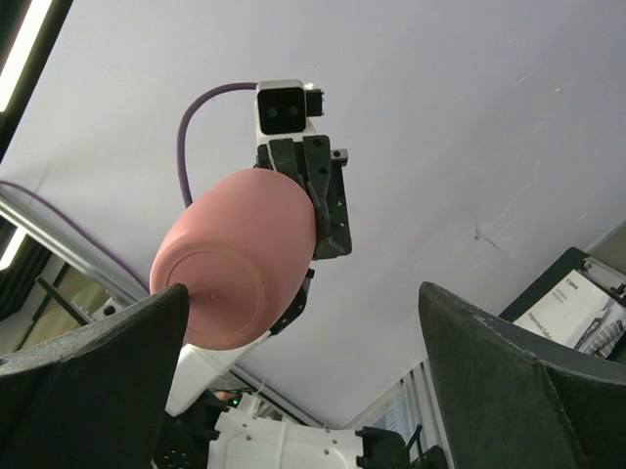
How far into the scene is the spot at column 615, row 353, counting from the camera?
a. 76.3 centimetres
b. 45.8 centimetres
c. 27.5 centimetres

b.

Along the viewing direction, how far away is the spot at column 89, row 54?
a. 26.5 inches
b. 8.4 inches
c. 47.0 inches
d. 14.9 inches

a.

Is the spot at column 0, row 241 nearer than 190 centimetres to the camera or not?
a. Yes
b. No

b.

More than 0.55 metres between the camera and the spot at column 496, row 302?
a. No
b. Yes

b.

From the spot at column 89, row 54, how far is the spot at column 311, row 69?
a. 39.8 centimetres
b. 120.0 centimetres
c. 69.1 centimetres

a.

